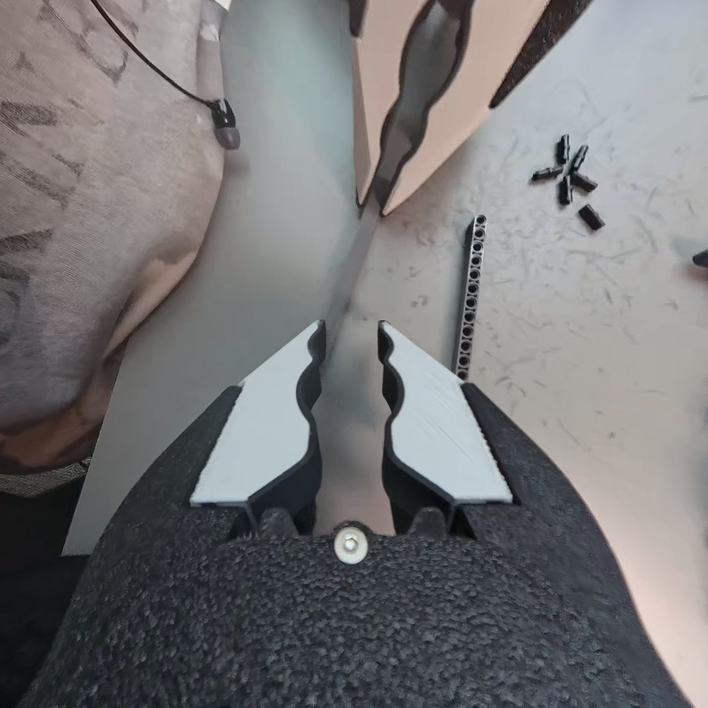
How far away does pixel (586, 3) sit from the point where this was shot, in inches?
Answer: around 4 in
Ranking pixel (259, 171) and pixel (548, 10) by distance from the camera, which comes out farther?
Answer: pixel (259, 171)
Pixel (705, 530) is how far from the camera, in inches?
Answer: around 6 in
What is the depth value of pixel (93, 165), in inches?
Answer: around 5 in
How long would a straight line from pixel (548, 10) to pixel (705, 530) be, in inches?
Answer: around 10 in
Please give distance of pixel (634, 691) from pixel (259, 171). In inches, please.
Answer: around 9 in
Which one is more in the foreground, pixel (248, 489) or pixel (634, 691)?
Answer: pixel (634, 691)
